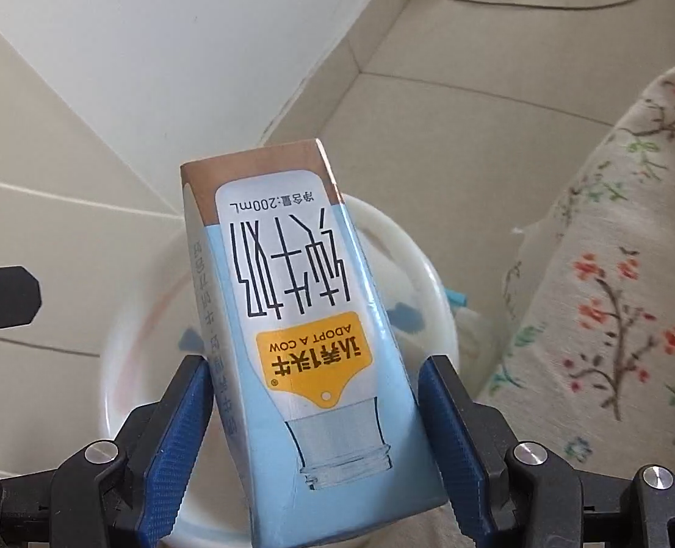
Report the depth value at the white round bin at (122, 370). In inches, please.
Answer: ~7.7 in
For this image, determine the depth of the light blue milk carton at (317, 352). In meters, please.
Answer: ~0.100 m
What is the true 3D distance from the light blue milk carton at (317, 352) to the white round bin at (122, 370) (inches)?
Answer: ~6.1 in
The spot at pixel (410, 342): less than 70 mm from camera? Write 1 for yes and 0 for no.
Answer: 0
